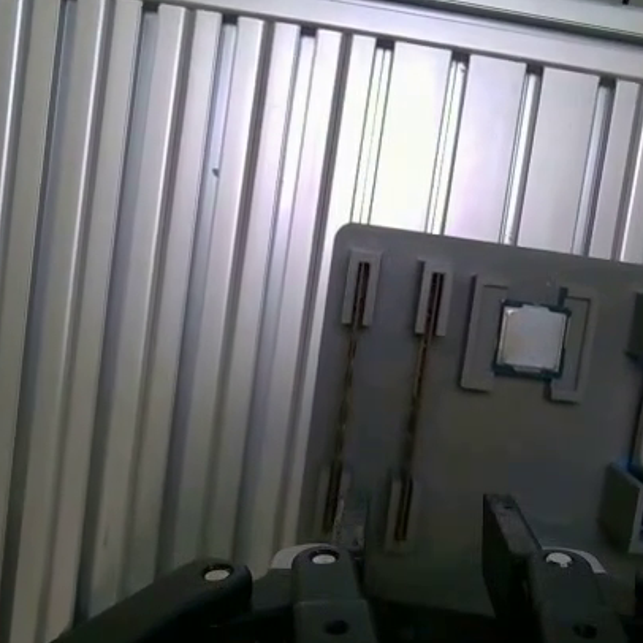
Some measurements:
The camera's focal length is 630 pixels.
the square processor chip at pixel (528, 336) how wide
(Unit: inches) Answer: A grasp on the square processor chip at pixel (528, 336) requires a jaw opening of about 1.3 in.
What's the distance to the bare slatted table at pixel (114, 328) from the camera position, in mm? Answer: From the viewpoint of this photo, the bare slatted table at pixel (114, 328) is 324 mm away.
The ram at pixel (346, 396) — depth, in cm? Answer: The ram at pixel (346, 396) sits 32.2 cm from the camera.
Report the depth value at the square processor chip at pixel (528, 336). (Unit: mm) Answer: The square processor chip at pixel (528, 336) appears at a camera distance of 314 mm.
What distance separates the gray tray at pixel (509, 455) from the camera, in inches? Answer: The camera is separated from the gray tray at pixel (509, 455) by 13.0 in.
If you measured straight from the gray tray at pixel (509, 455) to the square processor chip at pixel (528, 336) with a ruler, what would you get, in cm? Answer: The direct distance between the gray tray at pixel (509, 455) and the square processor chip at pixel (528, 336) works out to 6.5 cm.
